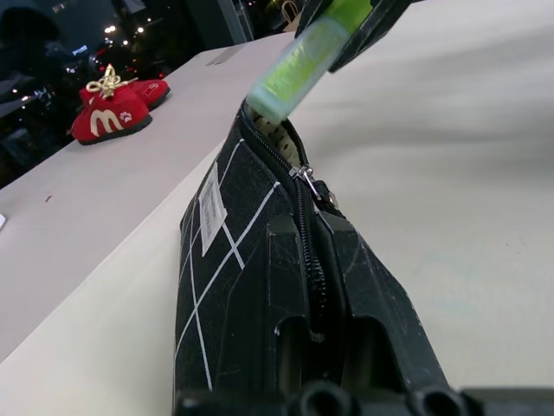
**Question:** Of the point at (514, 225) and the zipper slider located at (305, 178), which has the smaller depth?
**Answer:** zipper slider located at (305, 178)

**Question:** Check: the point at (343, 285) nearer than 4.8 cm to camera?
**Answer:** Nope.

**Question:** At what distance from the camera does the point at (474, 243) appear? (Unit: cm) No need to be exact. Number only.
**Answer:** 18

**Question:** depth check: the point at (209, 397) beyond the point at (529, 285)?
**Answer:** Nope.

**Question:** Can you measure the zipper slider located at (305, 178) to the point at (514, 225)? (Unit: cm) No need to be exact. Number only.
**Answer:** 13

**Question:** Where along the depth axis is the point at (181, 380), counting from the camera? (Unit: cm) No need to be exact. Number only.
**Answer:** 14

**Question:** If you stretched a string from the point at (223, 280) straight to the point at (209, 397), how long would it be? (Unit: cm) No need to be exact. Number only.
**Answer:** 8

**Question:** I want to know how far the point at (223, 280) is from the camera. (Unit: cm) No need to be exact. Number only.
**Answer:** 13

